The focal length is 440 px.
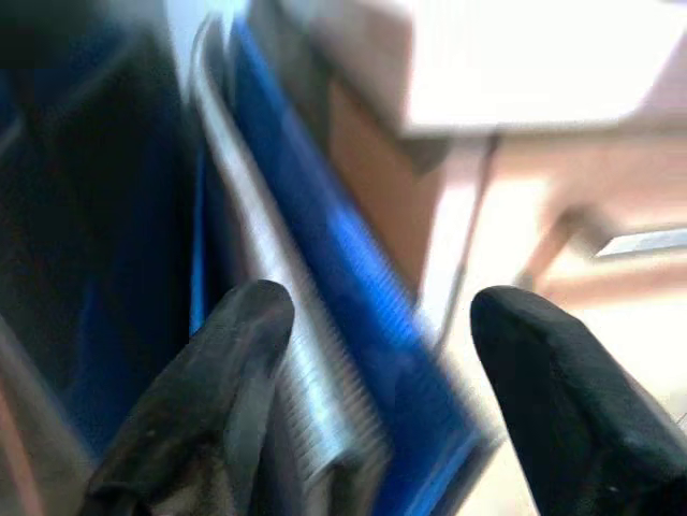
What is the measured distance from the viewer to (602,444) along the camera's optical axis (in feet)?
0.188

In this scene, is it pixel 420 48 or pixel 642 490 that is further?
pixel 420 48

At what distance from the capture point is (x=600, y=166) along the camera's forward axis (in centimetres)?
18.2

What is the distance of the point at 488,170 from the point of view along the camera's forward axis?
0.169 meters

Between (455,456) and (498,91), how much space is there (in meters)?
0.106

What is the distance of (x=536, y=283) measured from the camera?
0.734 feet

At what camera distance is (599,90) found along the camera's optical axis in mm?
146

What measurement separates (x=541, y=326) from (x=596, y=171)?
13.8cm

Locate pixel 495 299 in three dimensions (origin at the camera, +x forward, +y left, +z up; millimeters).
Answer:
(92, -31, -8)

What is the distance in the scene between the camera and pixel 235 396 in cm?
6.4

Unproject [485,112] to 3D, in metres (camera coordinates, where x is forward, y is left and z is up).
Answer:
(0.138, -0.044, 0.047)

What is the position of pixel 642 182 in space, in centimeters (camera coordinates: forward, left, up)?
(19.4, -13.3, 3.5)

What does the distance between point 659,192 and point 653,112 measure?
0.196 feet

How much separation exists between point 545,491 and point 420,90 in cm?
10.4

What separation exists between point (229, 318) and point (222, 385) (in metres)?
0.017

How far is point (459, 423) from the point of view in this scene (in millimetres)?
110

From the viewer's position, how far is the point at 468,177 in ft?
0.556

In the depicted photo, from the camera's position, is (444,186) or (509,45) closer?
(509,45)

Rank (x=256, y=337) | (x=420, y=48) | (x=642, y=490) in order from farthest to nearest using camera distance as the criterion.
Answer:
(x=420, y=48), (x=256, y=337), (x=642, y=490)

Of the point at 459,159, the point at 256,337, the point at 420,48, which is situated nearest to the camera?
the point at 256,337

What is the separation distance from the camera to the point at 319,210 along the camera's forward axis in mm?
192

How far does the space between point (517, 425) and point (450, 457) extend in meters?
0.037

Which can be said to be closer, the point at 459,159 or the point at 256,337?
the point at 256,337
